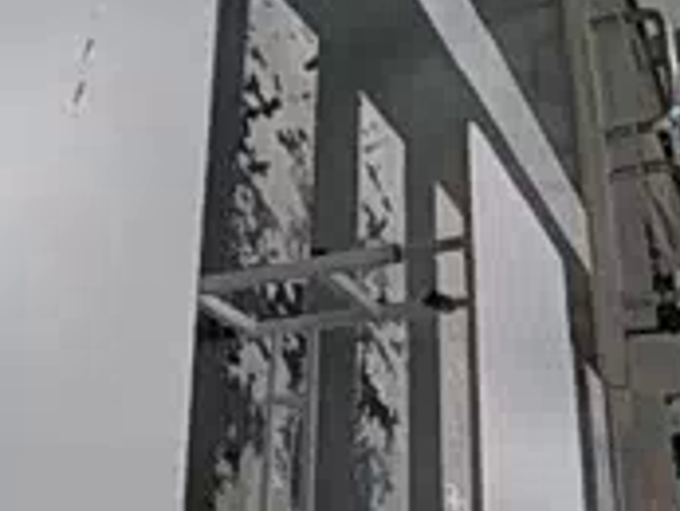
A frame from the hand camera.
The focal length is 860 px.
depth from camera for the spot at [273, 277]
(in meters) 1.6 meters
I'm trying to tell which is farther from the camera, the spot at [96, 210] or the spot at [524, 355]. the spot at [524, 355]
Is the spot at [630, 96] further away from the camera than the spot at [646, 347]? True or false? true
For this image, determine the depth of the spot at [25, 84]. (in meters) 0.5 meters
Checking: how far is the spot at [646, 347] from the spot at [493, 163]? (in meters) 5.4 meters
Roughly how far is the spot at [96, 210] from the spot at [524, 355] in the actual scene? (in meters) 1.0 meters
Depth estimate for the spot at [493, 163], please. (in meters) 1.5 meters
